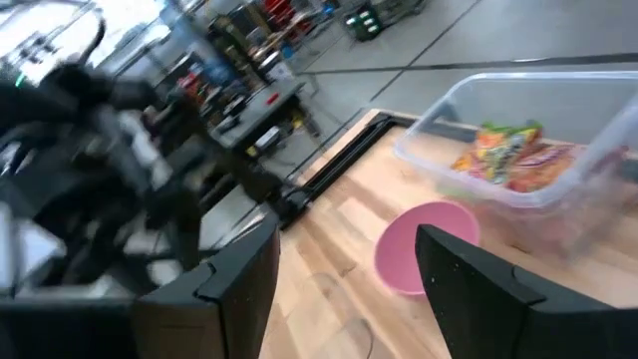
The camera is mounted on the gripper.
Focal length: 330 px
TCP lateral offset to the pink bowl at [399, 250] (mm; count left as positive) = -109
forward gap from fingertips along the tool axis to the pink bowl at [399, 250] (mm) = 326
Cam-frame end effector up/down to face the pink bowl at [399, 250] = down
